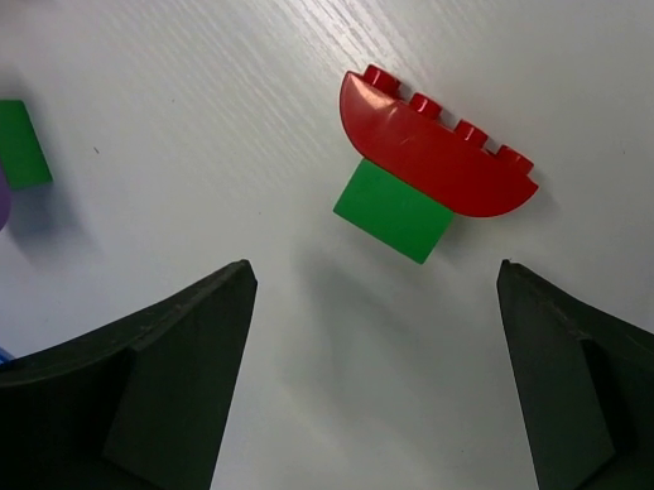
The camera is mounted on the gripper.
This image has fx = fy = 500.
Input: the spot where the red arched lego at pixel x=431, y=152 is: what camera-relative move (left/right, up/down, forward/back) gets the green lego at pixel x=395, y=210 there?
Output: Right: 0.010 m, up: 0.017 m and back: 0.004 m.
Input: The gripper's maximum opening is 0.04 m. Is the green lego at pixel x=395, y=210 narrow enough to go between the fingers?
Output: Yep.
